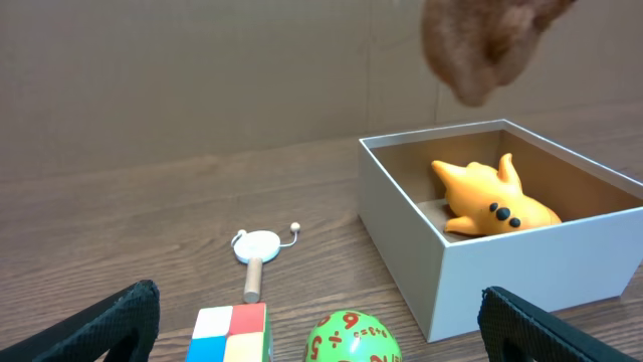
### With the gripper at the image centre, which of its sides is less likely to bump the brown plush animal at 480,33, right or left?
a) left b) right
a

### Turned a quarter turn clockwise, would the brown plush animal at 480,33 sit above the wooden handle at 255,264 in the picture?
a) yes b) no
b

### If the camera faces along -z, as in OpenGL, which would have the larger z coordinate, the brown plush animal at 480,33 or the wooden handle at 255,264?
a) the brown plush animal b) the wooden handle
a

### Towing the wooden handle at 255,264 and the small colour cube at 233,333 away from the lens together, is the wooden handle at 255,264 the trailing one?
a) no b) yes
a

